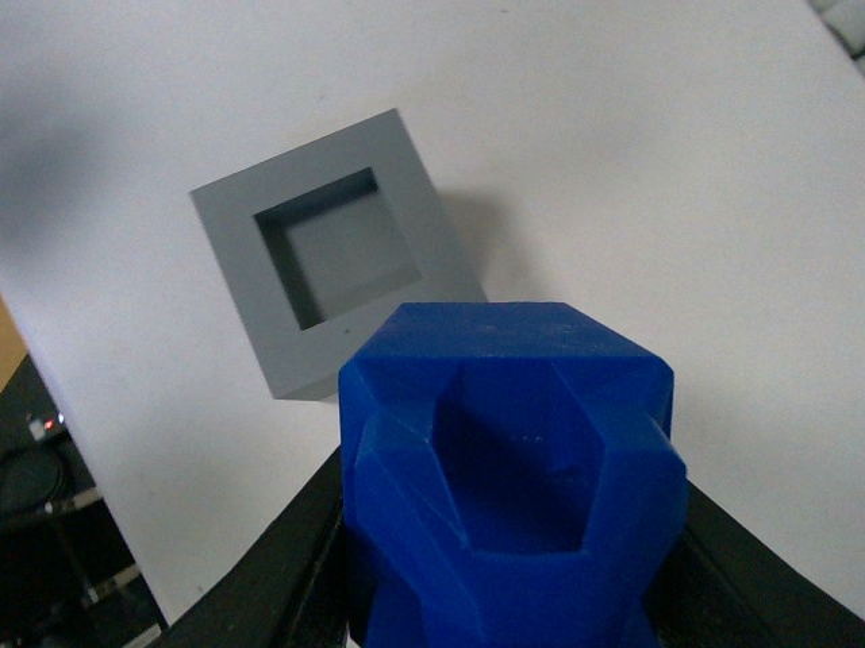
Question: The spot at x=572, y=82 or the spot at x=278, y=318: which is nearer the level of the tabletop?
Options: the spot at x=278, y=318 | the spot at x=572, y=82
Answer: the spot at x=572, y=82

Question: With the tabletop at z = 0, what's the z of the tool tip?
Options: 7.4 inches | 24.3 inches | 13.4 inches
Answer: 7.4 inches

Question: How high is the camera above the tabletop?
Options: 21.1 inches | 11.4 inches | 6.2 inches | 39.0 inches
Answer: 11.4 inches

